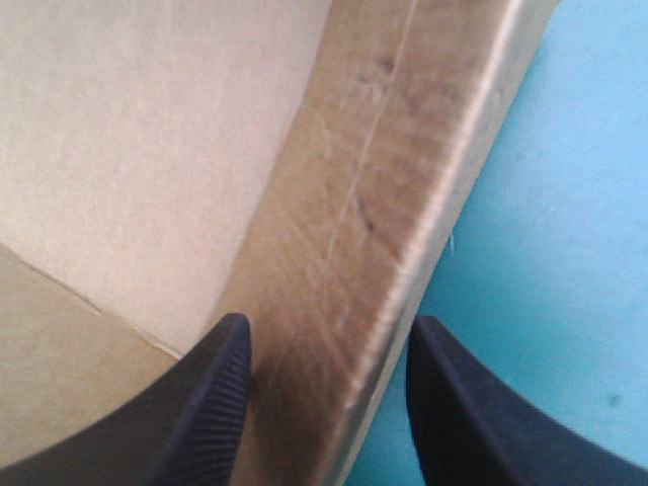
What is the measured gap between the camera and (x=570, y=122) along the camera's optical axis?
0.180m

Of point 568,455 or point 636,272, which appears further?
point 636,272

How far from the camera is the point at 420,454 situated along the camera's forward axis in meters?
0.107

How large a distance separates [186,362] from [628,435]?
6.36 inches

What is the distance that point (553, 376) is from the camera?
0.182 m

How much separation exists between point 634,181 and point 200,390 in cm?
16.2

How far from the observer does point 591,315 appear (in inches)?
7.02

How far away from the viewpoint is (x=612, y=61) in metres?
0.175

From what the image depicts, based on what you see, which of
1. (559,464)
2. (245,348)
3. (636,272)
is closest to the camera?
(559,464)

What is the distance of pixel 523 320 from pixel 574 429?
41 mm

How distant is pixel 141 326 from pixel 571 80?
19.4 cm

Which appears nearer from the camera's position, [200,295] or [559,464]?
[559,464]

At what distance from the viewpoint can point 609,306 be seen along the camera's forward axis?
0.177 metres

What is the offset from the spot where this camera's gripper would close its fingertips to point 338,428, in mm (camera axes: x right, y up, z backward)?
(2, -11, 18)

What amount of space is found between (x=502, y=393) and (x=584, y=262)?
4.45 inches

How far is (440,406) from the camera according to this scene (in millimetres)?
92

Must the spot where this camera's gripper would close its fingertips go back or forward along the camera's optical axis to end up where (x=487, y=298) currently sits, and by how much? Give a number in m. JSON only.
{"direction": "forward", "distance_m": 0.066}

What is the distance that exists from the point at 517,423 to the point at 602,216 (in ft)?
0.414

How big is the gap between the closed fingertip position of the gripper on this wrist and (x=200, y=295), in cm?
10.0

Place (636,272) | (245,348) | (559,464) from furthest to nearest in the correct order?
1. (636,272)
2. (245,348)
3. (559,464)

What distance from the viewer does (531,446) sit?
0.229ft

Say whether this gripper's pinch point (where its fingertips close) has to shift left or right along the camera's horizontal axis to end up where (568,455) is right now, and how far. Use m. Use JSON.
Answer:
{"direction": "right", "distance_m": 0.031}

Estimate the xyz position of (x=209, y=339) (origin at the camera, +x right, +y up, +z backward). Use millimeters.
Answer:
(-23, -24, -102)

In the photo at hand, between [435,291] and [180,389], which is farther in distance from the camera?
[435,291]

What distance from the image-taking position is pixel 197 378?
8.8 centimetres

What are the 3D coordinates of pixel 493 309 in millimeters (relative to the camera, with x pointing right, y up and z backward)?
(64, -34, -188)

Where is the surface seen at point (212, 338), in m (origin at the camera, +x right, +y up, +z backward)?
(-0.023, -0.024, -0.103)
